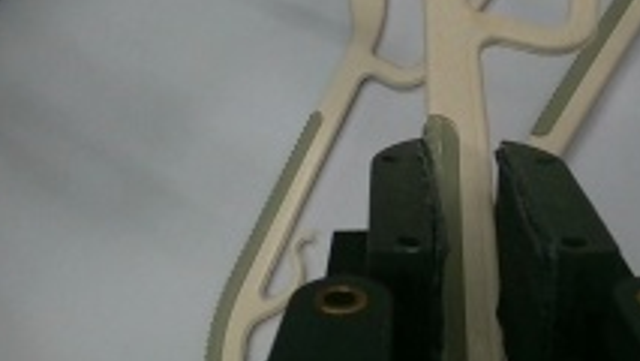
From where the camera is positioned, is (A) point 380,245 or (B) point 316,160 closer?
(A) point 380,245

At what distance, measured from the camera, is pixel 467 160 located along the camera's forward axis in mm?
94

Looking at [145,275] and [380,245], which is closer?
[380,245]

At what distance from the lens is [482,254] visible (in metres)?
0.088

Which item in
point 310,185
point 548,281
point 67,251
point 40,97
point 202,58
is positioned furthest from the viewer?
point 40,97

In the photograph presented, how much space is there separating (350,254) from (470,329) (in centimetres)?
1.9

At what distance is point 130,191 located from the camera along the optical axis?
9.88 inches

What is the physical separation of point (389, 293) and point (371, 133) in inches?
6.23

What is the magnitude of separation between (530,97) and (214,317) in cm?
12.4

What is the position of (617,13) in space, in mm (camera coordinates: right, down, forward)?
(100, -56, 207)

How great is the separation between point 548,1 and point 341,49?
0.078 m

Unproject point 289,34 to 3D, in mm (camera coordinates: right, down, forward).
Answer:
(-11, -58, 259)

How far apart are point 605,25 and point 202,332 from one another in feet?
0.541

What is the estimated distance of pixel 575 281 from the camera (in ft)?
0.230

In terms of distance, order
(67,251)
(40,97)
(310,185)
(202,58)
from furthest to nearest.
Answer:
(40,97) > (202,58) > (67,251) > (310,185)

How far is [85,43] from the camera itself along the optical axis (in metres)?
0.299

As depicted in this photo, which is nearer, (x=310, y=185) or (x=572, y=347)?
(x=572, y=347)

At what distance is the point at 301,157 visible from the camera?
0.228 m

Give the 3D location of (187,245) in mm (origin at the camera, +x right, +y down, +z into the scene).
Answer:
(-44, 22, 231)

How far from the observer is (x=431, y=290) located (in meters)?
0.075

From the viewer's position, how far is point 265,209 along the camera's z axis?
224 millimetres

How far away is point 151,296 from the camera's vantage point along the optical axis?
22.7 centimetres

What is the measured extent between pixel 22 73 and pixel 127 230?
0.355ft
